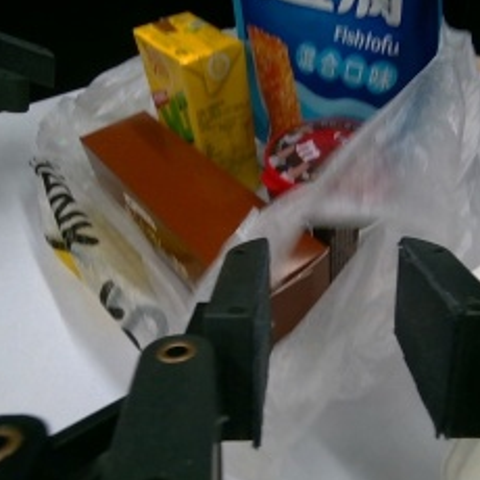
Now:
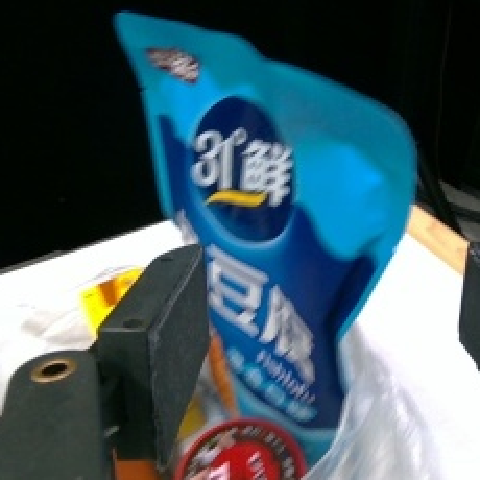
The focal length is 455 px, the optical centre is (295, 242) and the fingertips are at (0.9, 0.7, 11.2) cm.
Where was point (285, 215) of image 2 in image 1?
out of view
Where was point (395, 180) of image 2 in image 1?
out of view
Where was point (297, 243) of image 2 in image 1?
out of view
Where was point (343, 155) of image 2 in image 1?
out of view
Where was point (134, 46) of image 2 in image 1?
out of view
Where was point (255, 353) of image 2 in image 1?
[332, 32]
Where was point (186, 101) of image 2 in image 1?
out of view
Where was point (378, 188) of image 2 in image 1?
out of view
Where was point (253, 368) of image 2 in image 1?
[330, 51]
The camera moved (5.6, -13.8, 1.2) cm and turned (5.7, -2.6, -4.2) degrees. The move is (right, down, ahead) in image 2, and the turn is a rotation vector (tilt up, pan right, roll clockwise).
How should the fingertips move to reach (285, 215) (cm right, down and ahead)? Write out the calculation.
In image 1: out of view, so can't triangulate
Estimated depth: about 18.4 cm
Right of the camera = (x - centre x) * depth / focal length = (285 - 295) * 18.4 / 455 = -0.4 cm
Down from the camera = (y - centre y) * depth / focal length = (215 - 242) * 18.4 / 455 = -1.1 cm
Offset = (right, down, depth) - fingertips = (-0.4, -1.1, 18.4) - (0.9, 0.7, 11.2) = (-1.3, -1.8, 7.2) cm
If I closed now, would that point be between the fingertips? no
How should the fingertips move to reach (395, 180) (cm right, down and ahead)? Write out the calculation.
In image 1: out of view, so can't triangulate
Estimated depth: about 13.3 cm
Right of the camera = (x - centre x) * depth / focal length = (395 - 295) * 13.3 / 455 = 2.9 cm
Down from the camera = (y - centre y) * depth / focal length = (180 - 242) * 13.3 / 455 = -1.8 cm
Offset = (right, down, depth) - fingertips = (2.9, -1.8, 13.3) - (0.9, 0.7, 11.2) = (2.0, -2.5, 2.1) cm
If I closed now, would that point be between the fingertips? no
